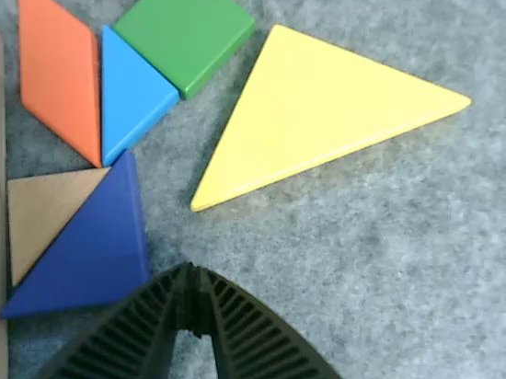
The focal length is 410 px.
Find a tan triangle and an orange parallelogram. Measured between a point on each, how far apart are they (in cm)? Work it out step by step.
Tan triangle: pixel (41, 212), depth ~ 13.0 cm
Orange parallelogram: pixel (58, 69), depth ~ 13.8 cm
Difference in the image plane ~ 4.7 cm
Depth difference = 13.8 - 13.0 = 0.8 cm
Straight-line distance = sqrt(difference in the image plane**2 + depth difference**2) = sqrt(4.7**2 + 0.8**2) = 4.8 cm
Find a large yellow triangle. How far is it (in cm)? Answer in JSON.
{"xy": [322, 106], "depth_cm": 13.3}
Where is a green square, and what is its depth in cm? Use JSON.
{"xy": [185, 31], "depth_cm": 13.9}
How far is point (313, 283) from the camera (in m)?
0.133
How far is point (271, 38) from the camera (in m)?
0.139
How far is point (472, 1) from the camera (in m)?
0.146
